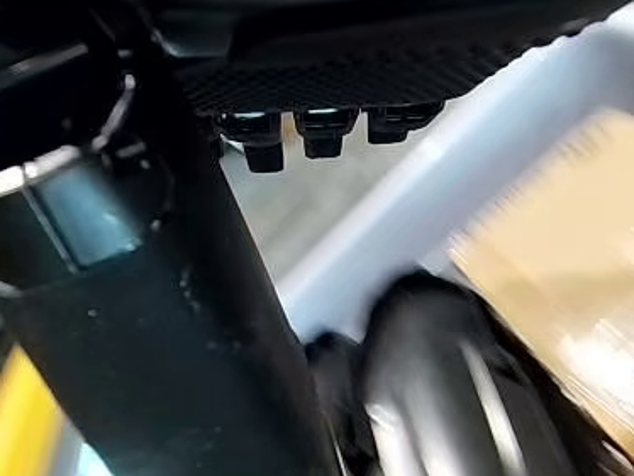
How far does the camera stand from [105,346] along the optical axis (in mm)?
60

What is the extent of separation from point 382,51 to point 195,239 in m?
0.031

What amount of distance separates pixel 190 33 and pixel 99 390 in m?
0.045

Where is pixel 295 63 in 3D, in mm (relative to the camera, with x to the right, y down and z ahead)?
(-3, -21, 64)

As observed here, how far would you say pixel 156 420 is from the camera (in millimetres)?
66

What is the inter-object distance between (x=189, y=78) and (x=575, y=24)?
0.044 meters

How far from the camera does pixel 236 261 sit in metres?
0.067

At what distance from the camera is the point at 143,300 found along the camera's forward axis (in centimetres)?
5.9

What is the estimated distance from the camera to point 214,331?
6.4 centimetres

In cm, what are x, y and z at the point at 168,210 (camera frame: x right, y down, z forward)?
(-1.7, -0.3, 5.9)

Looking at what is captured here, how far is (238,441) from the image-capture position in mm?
71

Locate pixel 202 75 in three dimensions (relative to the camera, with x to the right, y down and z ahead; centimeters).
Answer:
(-1.4, -2.0, 6.5)

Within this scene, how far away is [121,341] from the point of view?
0.198 feet

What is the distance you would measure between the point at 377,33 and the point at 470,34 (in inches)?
0.43

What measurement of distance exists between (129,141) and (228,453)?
0.149 feet

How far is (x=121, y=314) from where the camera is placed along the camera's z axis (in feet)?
0.193

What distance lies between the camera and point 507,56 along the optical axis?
0.068m
